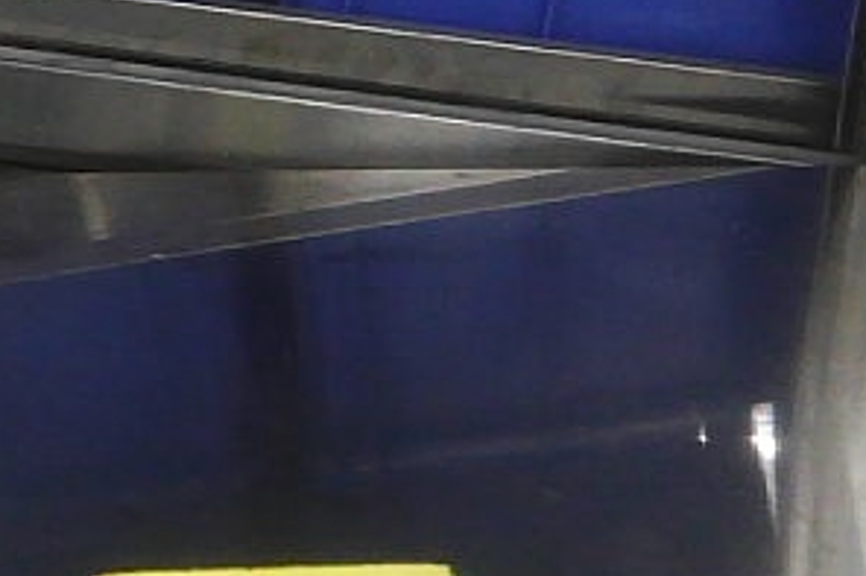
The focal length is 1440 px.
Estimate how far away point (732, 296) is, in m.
0.76
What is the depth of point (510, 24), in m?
0.71
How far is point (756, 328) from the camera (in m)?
0.77
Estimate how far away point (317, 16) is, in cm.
71.7
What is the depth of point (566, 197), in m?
0.71
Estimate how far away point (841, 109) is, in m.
0.69
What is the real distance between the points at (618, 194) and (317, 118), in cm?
15.7
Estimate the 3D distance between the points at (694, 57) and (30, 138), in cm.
33.1
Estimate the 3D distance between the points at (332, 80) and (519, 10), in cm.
10.3
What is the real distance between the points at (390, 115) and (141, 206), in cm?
12.8
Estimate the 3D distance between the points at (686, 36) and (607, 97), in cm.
6.1
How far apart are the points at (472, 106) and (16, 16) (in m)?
0.22
